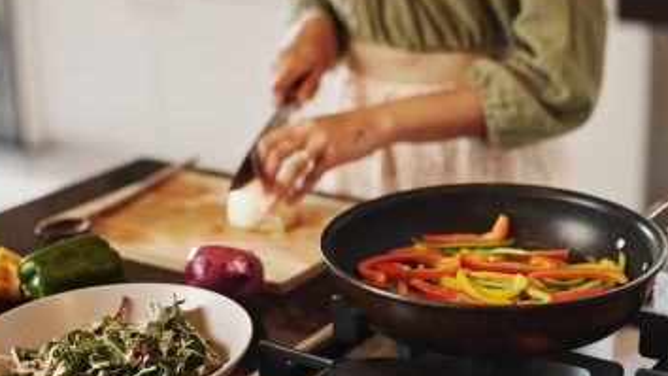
**I'd like to know the distance between the sliced red pepper at (578, 274) and the green bell pepper at (70, 267). Use metres.**
0.46

**How far is the red onion from where the picture was taken in metres?**
1.68

**does the sliced yellow pepper at (478, 290) sit closer to the lens than the knife does
True or false?**
true

**What's the camera depth reading for the sliced red pepper at (578, 274) in metres?**
1.56

